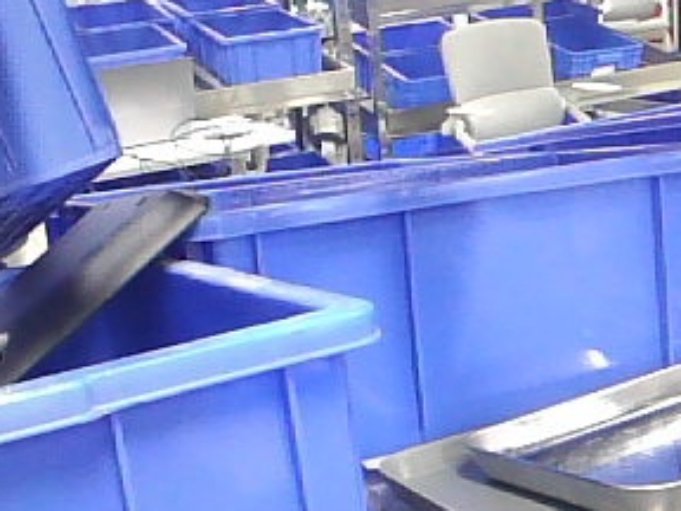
<question>What is the distance between the camera and the point at column 76, row 379? (Unit: millimetres) No need to be exact.</question>
<answer>Around 397 millimeters.</answer>
<question>which of the point at column 244, row 422 and the point at column 43, row 74 does the camera see from farther away</question>
<answer>The point at column 43, row 74.</answer>
<question>Which is the closer of the two, the point at column 192, row 481 or the point at column 677, row 128?</question>
<answer>The point at column 192, row 481.</answer>
<question>At what distance from the camera does the point at column 29, row 164 appear? (Unit: millimetres) No need to be exact.</question>
<answer>Around 879 millimeters.</answer>
<question>Along the viewing direction, how far away is the point at column 601, row 173? (Unit: millimetres) No need to be exact.</question>
<answer>Around 799 millimeters.</answer>
